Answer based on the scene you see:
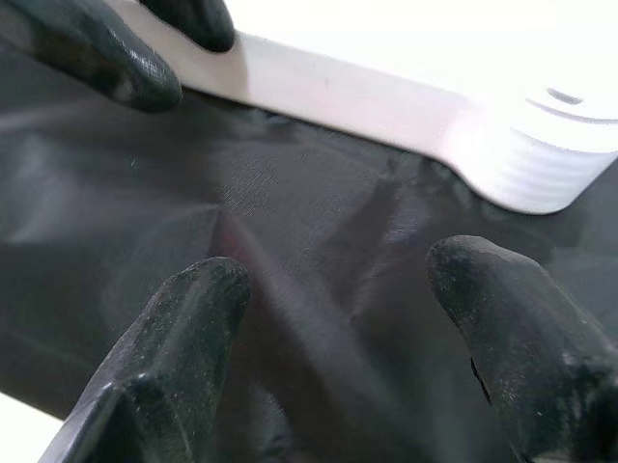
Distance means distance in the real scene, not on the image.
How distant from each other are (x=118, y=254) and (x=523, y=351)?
0.449 ft

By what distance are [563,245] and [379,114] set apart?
0.315 feet

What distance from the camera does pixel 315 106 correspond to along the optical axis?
7.10 inches

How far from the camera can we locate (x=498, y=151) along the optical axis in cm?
15.0

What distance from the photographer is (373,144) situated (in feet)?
0.617

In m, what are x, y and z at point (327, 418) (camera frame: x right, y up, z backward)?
(0.006, -0.061, -0.124)

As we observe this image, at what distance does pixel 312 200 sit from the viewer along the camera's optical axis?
16.7 cm

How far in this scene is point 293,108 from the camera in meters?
0.185

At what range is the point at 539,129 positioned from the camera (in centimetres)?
13.1

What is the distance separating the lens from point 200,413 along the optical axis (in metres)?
0.068

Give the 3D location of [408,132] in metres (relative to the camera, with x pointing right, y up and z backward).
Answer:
(0.044, 0.042, -0.175)

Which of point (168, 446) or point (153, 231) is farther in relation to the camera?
point (153, 231)

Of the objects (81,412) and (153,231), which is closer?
(81,412)

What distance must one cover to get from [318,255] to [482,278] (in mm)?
81

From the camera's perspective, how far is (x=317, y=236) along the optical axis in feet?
0.512

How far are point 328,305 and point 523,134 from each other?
0.091 metres

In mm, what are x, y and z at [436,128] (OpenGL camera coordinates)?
(55, 42, -169)

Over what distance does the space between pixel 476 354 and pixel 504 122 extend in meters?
0.097

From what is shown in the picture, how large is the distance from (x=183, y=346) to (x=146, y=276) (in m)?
0.088

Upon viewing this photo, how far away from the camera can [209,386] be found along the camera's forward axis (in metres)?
0.072

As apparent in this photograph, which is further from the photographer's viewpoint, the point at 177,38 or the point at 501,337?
the point at 177,38
